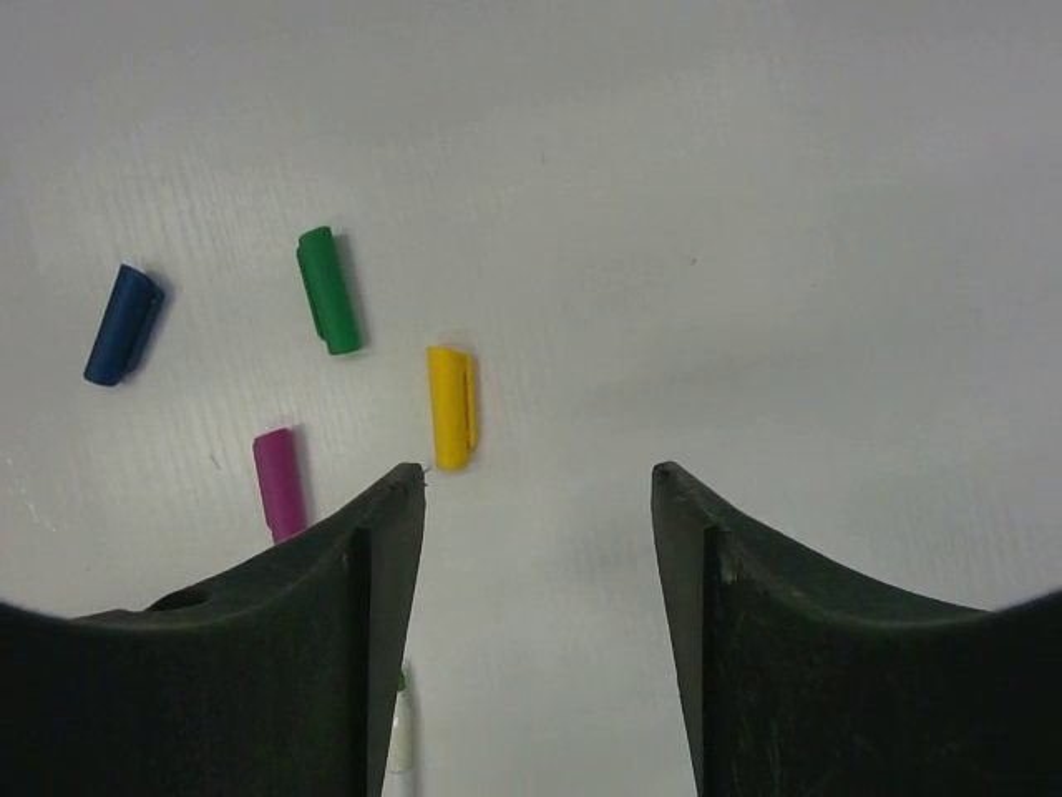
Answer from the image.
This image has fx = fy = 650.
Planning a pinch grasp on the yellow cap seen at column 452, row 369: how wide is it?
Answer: Roughly 0.015m
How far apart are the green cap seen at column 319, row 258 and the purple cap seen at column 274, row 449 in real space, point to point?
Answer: Roughly 0.066m
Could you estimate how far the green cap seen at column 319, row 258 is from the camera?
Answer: Roughly 0.214m
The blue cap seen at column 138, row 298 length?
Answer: Roughly 0.041m
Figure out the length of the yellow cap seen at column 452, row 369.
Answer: Roughly 0.040m
